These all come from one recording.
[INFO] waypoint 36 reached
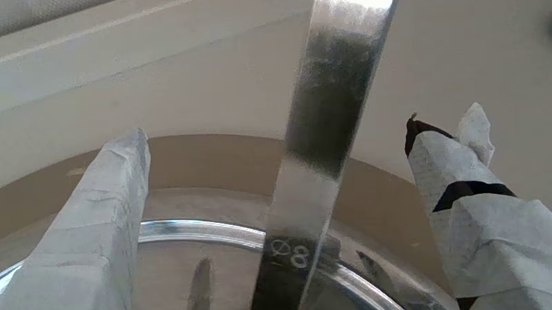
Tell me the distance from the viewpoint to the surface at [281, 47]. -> 20.1cm
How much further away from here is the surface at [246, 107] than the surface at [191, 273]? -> 3.0cm
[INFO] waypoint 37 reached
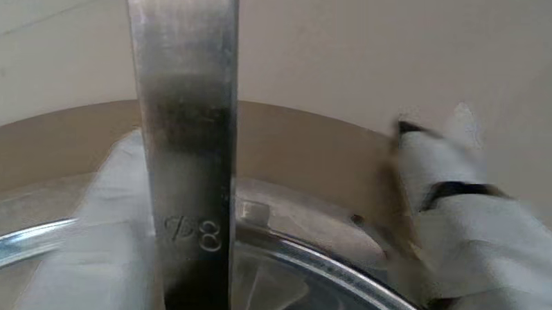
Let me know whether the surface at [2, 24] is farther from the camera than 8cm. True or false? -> True
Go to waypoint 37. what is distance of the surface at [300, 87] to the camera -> 14.4cm
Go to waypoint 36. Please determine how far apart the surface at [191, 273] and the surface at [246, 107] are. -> 7.1cm
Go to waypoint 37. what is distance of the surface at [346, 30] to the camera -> 15.5cm
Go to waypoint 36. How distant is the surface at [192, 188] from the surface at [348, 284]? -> 6.4cm
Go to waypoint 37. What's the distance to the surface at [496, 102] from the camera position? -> 14.6cm
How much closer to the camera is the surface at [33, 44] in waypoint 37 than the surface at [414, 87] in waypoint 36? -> 4.4cm
